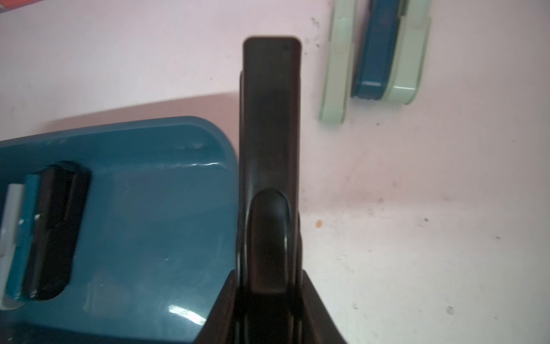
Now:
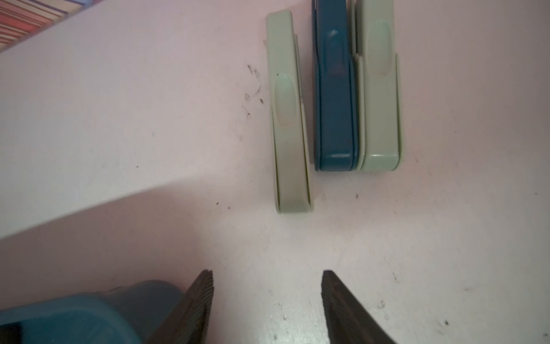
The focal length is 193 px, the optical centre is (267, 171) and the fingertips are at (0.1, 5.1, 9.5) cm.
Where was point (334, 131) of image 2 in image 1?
[372, 66]
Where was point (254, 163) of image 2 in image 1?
[304, 89]
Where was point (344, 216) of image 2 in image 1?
[365, 136]
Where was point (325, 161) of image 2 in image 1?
[360, 88]
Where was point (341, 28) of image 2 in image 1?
out of view
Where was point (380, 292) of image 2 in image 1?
[381, 193]
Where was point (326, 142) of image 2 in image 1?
[365, 72]
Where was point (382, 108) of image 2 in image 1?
[411, 54]
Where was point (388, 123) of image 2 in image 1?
[412, 66]
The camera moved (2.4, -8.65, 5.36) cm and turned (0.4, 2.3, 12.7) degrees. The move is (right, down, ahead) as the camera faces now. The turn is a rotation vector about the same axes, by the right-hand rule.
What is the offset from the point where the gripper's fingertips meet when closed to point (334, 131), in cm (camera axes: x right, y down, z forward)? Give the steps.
Same point in image 1: (372, 66)
Lens distortion: small, but non-square pixels can throw off triangulation
Depth by eye ≈ 13.3 cm
Right of the camera ≈ 4.6 cm
Down from the camera ≈ -2.6 cm
From the fingertips = (right, down, depth) - fingertips = (4.6, -2.6, 13.3) - (0.1, 5.1, 9.5) = (4.5, -7.7, 3.8) cm
Between the fingers? no
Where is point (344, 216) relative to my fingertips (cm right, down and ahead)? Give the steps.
Same point in image 1: (365, 136)
Lens distortion: small
With the camera's turn undone = (365, 136) rotated by (-0.4, -2.3, -12.7) degrees = (346, 119)
Parallax in y = 119 - 216 = -97 px
Pixels from centre = 119 - 171 = -52 px
Depth = (focal length × move down - pixels from centre × move ahead) / parallax = (193 × (-8.65) - (-52) × 5.36) / (-97) = (-1669.45 - (-278.72)) / (-97) = -1390.73 / (-97) = 14.3 cm
Right of the camera ≈ 5.7 cm
Down from the camera ≈ 3.1 cm
From the fingertips = (right, down, depth) - fingertips = (5.7, 3.1, 14.3) - (0.1, 5.1, 9.5) = (5.6, -2.0, 4.8) cm
Between the fingers? no
